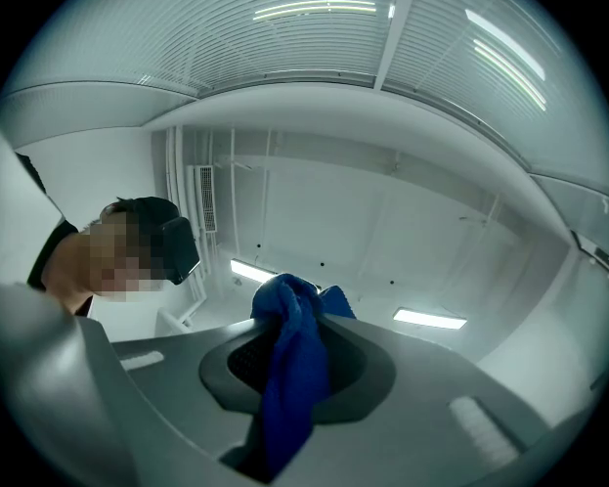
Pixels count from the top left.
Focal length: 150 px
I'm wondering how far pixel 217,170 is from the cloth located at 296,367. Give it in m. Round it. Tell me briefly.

That's roughly 2.5m.

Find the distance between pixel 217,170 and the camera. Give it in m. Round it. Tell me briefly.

That's 1.8m.

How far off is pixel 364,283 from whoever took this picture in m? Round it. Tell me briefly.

About 1.9m.

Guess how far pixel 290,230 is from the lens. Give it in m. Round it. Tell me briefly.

About 1.9m.

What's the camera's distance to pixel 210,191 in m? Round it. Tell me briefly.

1.5m.

